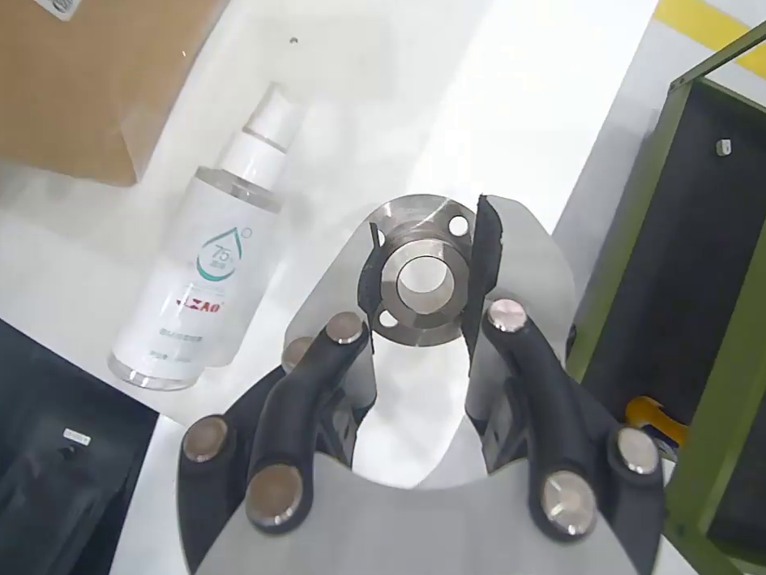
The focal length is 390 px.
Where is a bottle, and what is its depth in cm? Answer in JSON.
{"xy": [187, 319], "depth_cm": 16.6}
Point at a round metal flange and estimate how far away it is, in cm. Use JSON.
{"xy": [417, 227], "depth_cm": 12.2}
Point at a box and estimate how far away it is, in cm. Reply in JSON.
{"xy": [79, 96], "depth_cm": 14.8}
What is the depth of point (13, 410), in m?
0.529
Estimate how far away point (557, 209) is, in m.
0.201
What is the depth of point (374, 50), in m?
0.202
